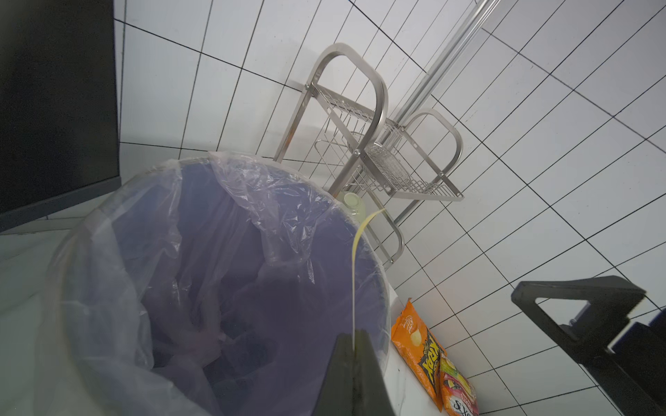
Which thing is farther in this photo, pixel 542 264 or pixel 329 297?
pixel 542 264

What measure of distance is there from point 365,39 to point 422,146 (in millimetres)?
317

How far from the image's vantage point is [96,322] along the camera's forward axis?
0.116m

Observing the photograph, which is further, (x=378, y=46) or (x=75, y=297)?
(x=378, y=46)

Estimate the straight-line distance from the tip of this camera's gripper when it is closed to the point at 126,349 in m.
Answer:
0.115

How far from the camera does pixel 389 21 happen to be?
0.443 meters

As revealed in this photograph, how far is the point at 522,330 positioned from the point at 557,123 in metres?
0.428

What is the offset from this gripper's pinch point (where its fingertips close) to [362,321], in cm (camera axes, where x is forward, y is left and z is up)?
(13.2, -2.2, -5.3)

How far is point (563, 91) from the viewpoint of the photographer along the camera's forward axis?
0.469 metres

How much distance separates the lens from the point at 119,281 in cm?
13.4

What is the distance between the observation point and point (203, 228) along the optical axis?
22.0 cm

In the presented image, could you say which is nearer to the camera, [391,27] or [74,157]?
[74,157]

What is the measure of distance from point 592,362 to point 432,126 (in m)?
0.582

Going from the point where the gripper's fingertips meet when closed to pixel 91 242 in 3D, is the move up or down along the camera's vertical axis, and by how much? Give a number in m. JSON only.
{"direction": "up", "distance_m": 0.032}

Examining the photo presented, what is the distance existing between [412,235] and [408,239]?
0.017 meters

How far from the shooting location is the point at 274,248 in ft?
0.876

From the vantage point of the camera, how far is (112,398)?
0.340 feet

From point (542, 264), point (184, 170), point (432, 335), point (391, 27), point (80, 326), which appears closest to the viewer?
point (80, 326)

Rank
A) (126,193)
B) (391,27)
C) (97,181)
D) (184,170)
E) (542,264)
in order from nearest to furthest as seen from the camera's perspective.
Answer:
(126,193), (184,170), (97,181), (391,27), (542,264)

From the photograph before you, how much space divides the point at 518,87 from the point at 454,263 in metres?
0.417

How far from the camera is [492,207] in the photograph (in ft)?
1.851

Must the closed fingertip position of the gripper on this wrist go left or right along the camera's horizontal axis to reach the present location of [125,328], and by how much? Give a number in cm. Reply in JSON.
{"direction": "left", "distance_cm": 11.7}

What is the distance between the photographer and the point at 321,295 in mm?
289

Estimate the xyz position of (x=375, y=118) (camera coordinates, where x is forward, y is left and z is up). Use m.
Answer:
(0.291, -0.045, 0.105)

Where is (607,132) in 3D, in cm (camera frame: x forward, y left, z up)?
(43.2, -49.8, 13.1)

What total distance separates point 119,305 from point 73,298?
0.74 inches

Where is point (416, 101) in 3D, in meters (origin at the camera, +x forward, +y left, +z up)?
(0.655, -0.215, 0.280)
